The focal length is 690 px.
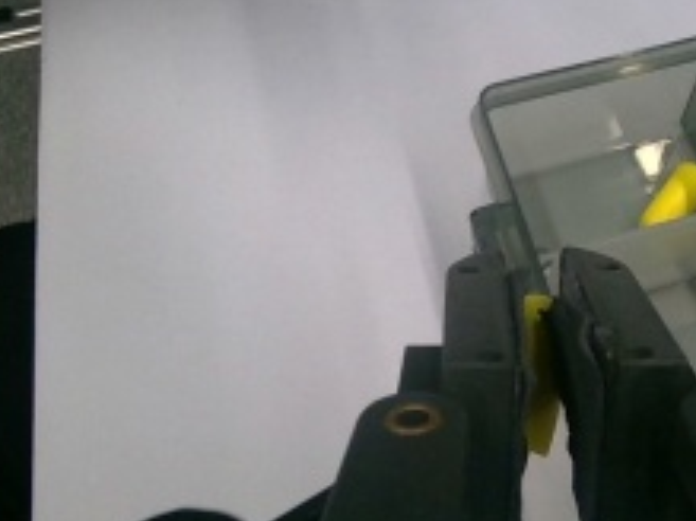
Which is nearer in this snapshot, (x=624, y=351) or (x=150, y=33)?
(x=624, y=351)

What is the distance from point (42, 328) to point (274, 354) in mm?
69

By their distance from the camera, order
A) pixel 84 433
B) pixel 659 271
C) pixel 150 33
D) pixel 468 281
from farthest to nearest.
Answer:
pixel 150 33 > pixel 84 433 > pixel 659 271 > pixel 468 281

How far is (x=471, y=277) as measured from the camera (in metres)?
0.096

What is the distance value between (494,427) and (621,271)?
3.3 cm

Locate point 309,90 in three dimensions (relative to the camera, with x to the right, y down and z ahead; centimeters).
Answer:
(-1.2, -5.6, 23.4)

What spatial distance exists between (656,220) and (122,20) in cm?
19.8

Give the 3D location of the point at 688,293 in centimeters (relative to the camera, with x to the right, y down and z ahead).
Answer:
(9.3, 0.9, 17.7)

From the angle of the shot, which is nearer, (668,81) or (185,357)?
(668,81)

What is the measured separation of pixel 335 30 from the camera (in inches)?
9.58

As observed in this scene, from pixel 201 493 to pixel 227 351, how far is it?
3.8 cm

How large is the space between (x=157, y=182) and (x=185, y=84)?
0.126ft

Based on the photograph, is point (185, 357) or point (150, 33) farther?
point (150, 33)

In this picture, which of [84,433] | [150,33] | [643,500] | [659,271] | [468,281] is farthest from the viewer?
[150,33]

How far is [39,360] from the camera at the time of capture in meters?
0.211

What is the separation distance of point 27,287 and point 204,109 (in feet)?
0.513

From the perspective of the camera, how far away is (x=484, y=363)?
76 millimetres

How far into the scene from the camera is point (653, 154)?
19.6cm

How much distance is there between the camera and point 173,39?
255mm

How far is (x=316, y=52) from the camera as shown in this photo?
24.1cm

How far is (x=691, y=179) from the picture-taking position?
0.176 meters

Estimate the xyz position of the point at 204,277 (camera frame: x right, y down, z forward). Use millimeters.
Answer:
(-40, 5, 212)

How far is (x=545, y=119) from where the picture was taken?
7.08 inches
